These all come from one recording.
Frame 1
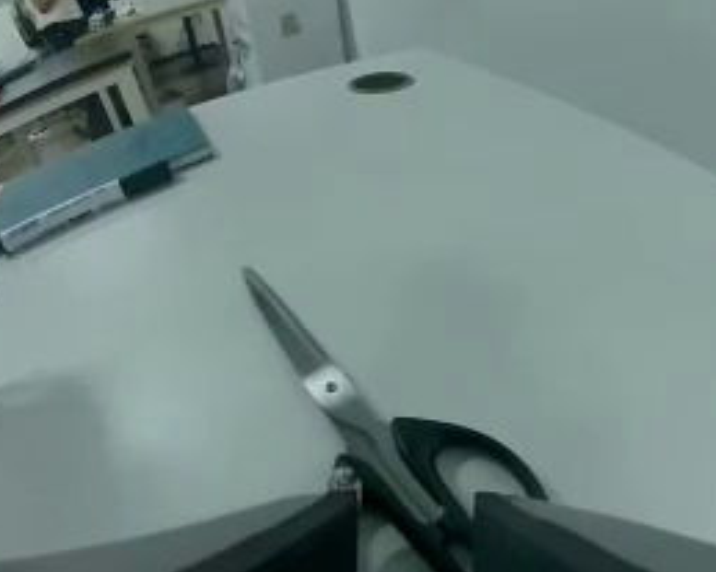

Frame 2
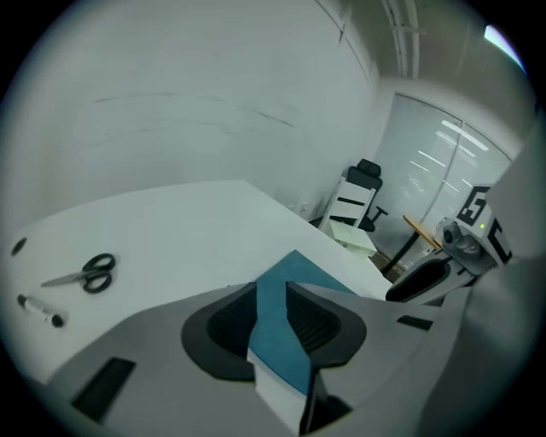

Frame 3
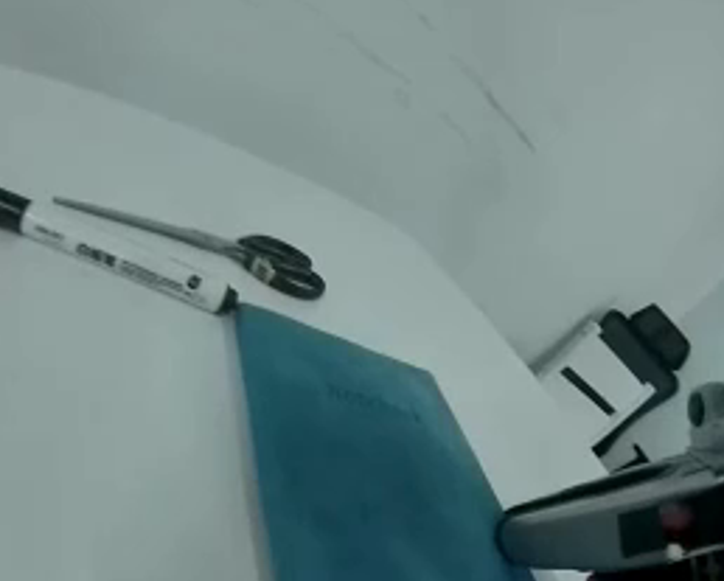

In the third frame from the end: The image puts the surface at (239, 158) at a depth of 322 mm.
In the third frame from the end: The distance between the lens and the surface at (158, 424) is 158 mm.
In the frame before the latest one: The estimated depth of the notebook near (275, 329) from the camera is 118 mm.
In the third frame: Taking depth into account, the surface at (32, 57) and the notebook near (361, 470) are 669 mm apart.
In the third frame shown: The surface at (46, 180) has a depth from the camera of 219 mm.
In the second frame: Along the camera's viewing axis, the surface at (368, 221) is 1424 mm out.
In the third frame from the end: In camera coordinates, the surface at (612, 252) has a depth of 186 mm.
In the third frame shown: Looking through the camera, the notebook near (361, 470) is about 157 mm away.
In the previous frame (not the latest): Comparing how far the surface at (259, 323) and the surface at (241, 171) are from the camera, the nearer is the surface at (259, 323).
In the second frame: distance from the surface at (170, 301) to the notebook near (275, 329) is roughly 125 mm
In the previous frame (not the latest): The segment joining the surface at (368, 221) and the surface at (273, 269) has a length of 1746 mm.
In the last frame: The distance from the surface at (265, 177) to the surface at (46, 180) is 287 mm.
